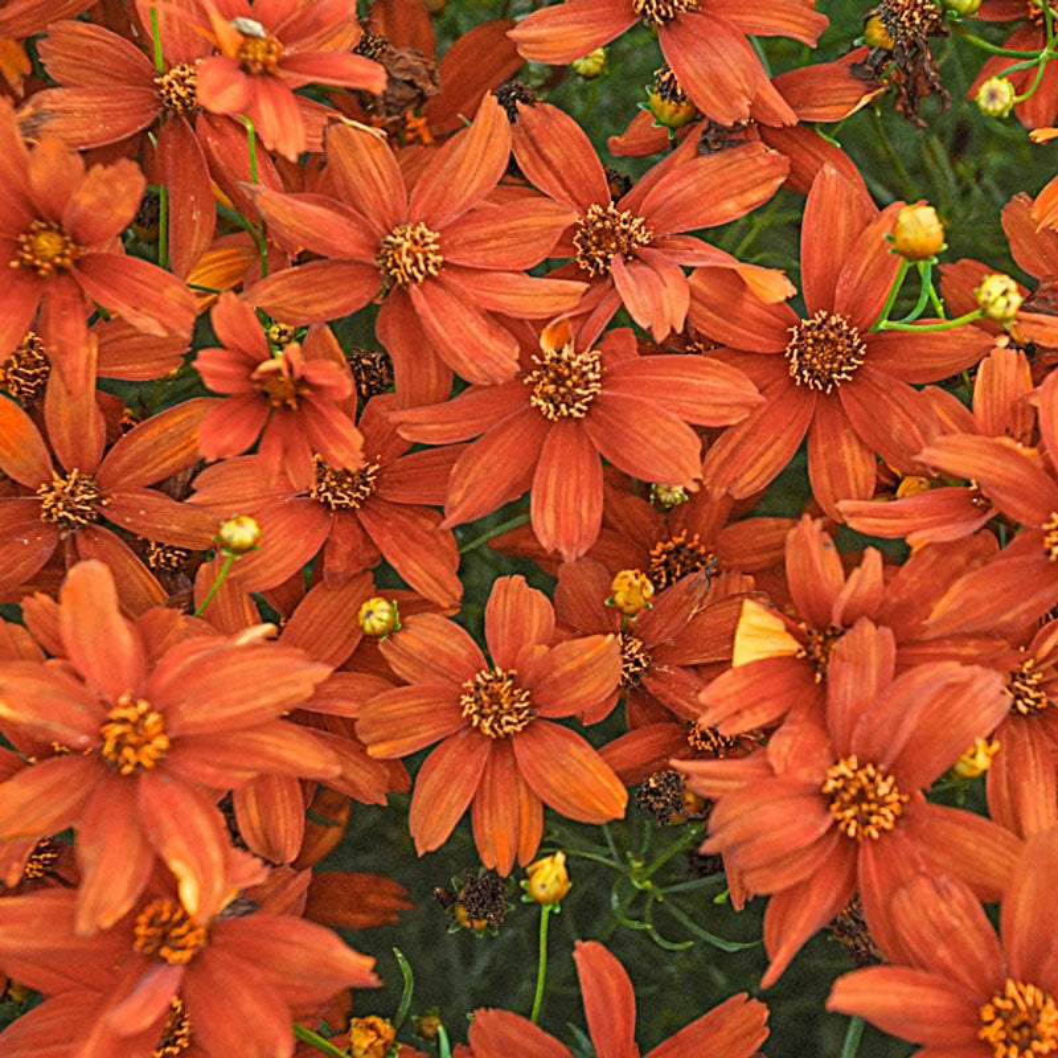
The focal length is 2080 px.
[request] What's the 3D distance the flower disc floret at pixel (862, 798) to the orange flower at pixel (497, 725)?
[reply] 5.0 centimetres.
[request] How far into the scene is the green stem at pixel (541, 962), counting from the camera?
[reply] 26.2 centimetres.
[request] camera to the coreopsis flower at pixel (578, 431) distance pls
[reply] 27.7 centimetres.
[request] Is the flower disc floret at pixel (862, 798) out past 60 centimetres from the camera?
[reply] No.
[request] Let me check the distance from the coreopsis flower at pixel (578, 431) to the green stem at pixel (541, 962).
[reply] 6.9 centimetres.
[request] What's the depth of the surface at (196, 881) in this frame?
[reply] 23.7 centimetres.
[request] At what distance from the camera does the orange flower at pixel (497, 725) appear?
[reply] 27.4 centimetres.
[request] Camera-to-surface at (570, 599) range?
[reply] 28.5 centimetres.
